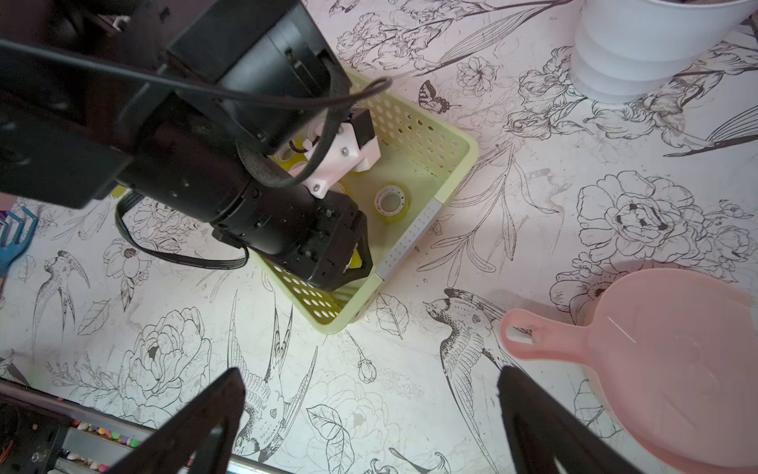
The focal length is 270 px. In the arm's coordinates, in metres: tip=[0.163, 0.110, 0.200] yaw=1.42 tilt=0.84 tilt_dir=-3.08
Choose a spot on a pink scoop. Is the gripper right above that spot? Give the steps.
Pink scoop: pixel (667, 344)
Spot straight below the gripper: (417, 356)
Error right in the image ≈ 0.212 m
Error up in the image ≈ 0.013 m
Image right, in the arm's axes = (cos(yaw), sin(yaw)) = (cos(1.42), sin(1.42)) = (0.150, 0.989)
Image up, in the arm's axes = (-sin(yaw), cos(yaw)) = (-0.989, 0.150)
Move = error right * image right + error up * image up = 0.212 * (0.150, 0.989) + 0.013 * (-0.989, 0.150) = (0.019, 0.212) m
Target = tip + move = (0.163, 0.110) + (0.019, 0.212) = (0.182, 0.322) m
Distance to move = sqrt(0.019^2 + 0.212^2) = 0.213 m
Lined up (within 0.02 m)? 0.213 >= 0.02, so no
